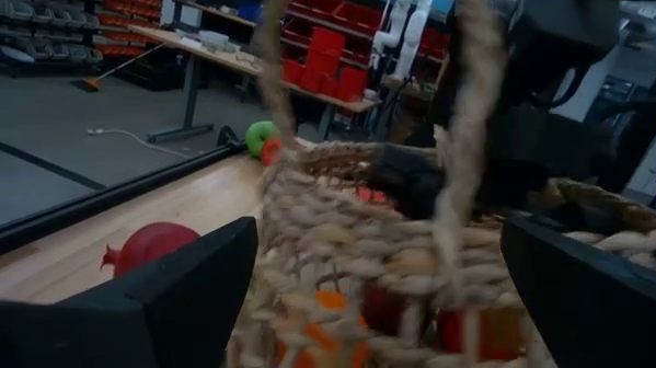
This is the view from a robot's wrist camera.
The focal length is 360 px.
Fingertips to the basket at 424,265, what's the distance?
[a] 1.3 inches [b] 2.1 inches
[b]
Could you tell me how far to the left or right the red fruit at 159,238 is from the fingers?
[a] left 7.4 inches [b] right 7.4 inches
[a]
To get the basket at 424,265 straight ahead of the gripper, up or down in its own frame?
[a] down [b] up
[a]
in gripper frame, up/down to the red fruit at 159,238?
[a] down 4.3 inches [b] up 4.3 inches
[a]
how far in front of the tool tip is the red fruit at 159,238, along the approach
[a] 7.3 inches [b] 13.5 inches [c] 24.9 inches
[a]
